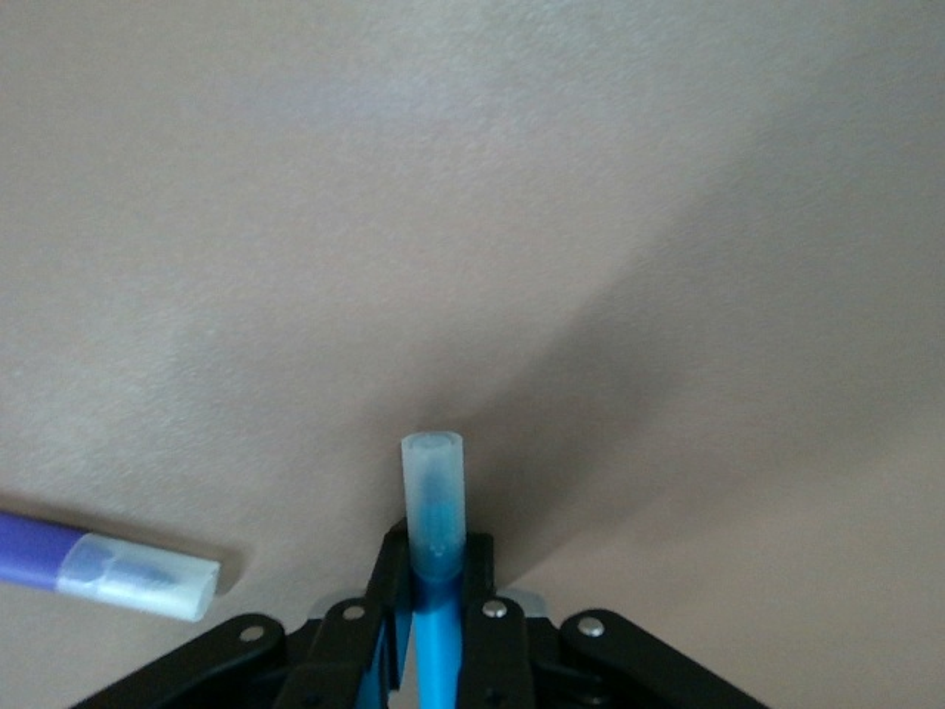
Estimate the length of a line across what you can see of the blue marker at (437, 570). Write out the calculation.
Actual size: about 1.2 cm
Endpoints: (413, 572), (462, 569)
Size in pixels = sqrt((462 - 413)^2 + (572 - 569)^2) = 49 px
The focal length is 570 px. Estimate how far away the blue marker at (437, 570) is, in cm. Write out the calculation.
Distance from the camera = focal length * actual size / size in pixels = 570 * 1.2 / 49 = 14.0 cm
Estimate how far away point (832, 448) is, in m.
0.15
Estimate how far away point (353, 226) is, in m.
0.14
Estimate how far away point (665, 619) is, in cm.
16.4
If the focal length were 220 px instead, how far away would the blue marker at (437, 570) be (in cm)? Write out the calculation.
Distance from the camera = focal length * actual size / size in pixels = 220 * 1.2 / 49 = 5.4 cm
